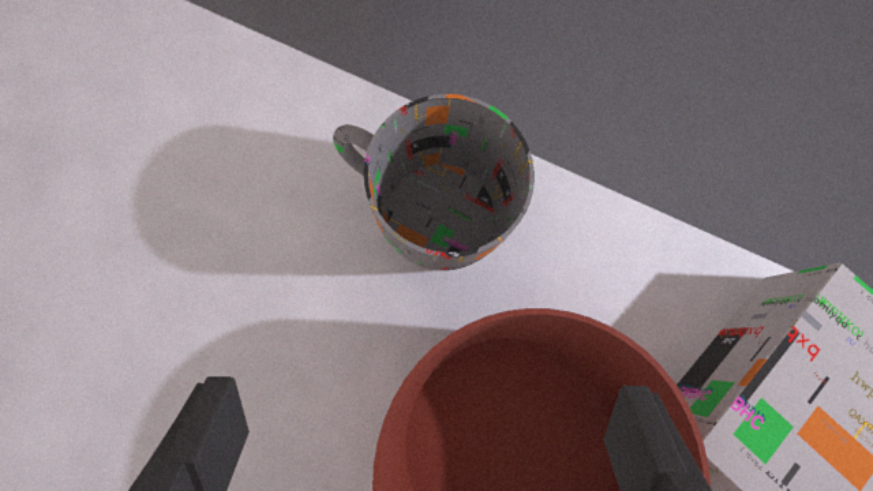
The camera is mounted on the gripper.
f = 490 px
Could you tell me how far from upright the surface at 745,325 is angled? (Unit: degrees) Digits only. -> 0
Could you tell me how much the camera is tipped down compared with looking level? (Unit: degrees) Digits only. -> 78
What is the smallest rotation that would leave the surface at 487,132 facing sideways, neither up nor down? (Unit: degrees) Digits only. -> 1
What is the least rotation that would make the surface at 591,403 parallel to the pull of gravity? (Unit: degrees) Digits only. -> 90
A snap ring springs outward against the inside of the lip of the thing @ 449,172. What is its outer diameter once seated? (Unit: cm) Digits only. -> 8.3
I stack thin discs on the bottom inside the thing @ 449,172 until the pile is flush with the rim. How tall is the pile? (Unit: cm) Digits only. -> 8.3
